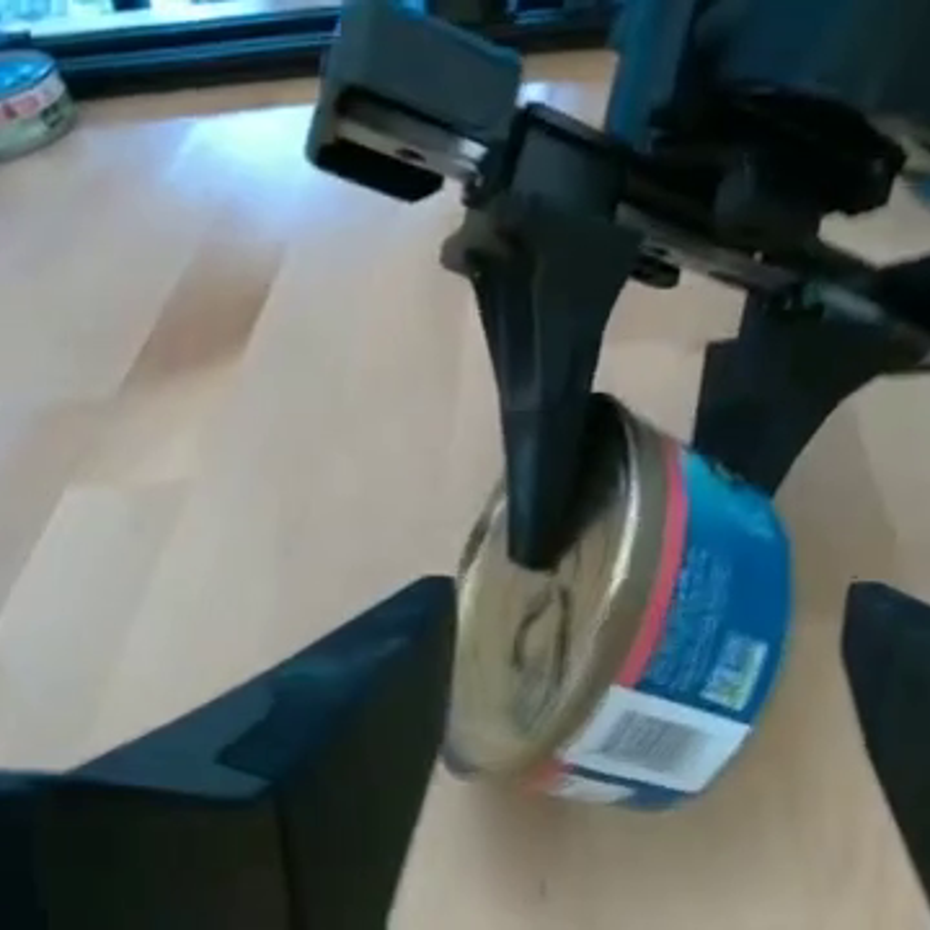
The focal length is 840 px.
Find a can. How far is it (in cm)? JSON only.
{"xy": [623, 647], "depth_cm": 14.8}
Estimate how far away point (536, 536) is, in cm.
17.7
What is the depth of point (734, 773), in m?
0.208
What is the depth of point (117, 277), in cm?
38.6
